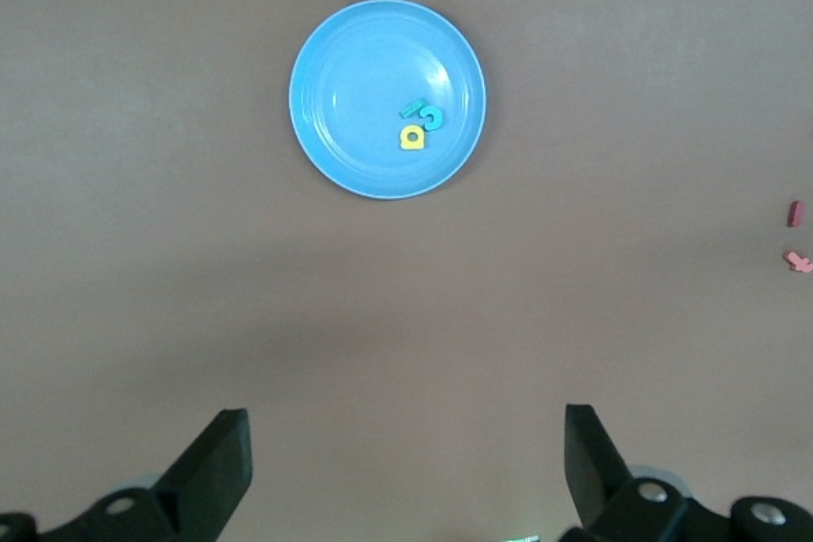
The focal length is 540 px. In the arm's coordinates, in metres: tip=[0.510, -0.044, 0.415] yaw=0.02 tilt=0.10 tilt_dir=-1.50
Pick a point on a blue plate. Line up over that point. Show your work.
Blue plate: pixel (383, 57)
Where the gripper would land: (432, 204)
Error right in the picture: about -0.046 m
Error up in the picture: about 0.154 m
Picture right, in the arm's axes = (cos(yaw), sin(yaw)) = (cos(0.02), sin(0.02)) = (1.000, 0.020)
Picture up, in the arm's axes = (-sin(yaw), cos(yaw)) = (-0.020, 1.000)
Move = error right * picture right + error up * picture up = -0.046 * (1.000, 0.020) + 0.154 * (-0.020, 1.000) = (-0.049, 0.153) m
Target = tip + move = (0.510, -0.044) + (-0.049, 0.153) = (0.461, 0.109) m
Length of the move = sqrt((-0.049)^2 + 0.153^2) = 0.161 m
Already lined up (within 0.02 m)? 0.161 >= 0.02, so no
